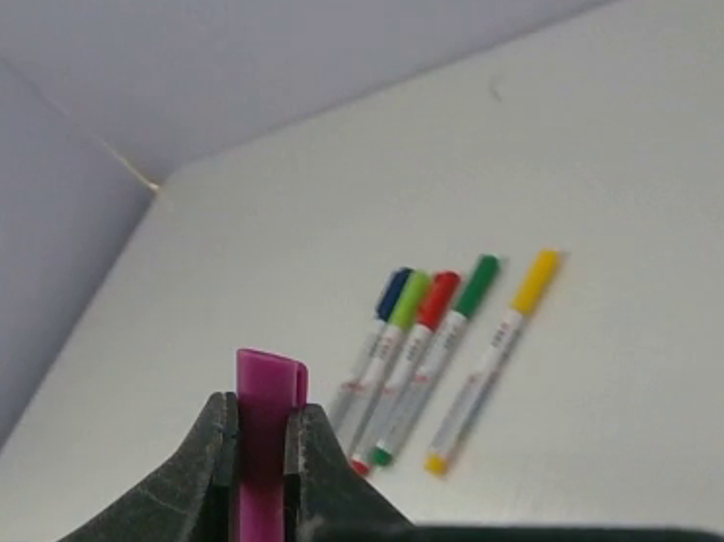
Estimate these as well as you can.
Please report the distance between the lens and the spot at x=153, y=441. Answer in metres. Answer in JSON. Answer: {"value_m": 0.583}
Could you estimate how far the spot at x=18, y=433 is from the camera? Answer in metres. Answer in JSON. Answer: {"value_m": 0.748}
From the camera's point of view, which is nearer: the spot at x=639, y=166 or the spot at x=401, y=0? Answer in JSON. Answer: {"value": "spot at x=639, y=166"}
